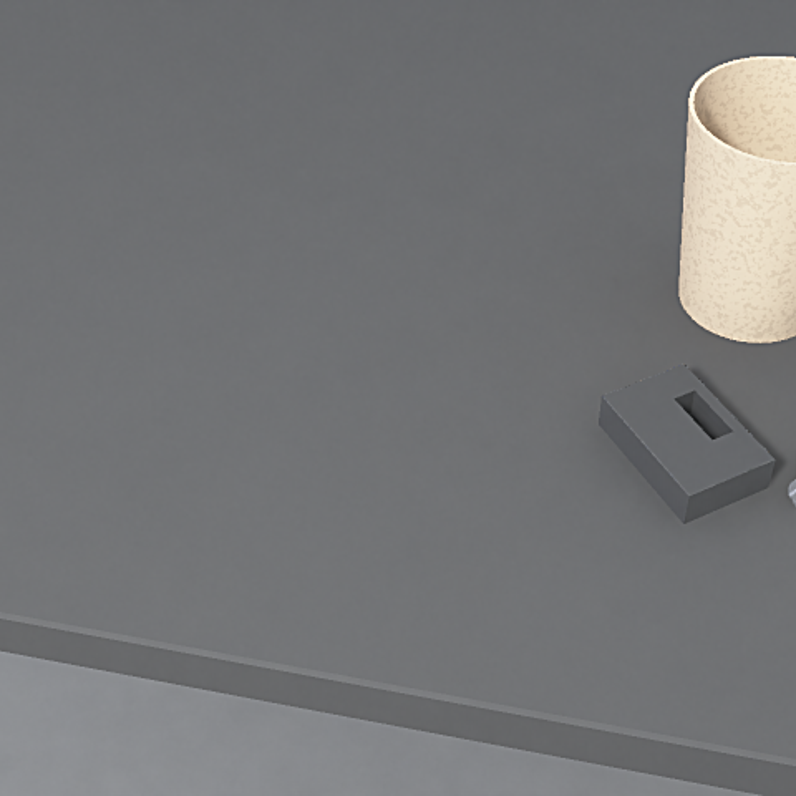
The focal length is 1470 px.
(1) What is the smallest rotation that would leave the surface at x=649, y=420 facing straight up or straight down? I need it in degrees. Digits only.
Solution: 0
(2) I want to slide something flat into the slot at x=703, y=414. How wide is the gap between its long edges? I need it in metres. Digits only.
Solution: 0.012
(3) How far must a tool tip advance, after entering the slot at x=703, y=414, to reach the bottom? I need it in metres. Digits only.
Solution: 0.015
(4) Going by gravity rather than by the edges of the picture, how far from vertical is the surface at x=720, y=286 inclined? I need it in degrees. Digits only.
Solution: 5
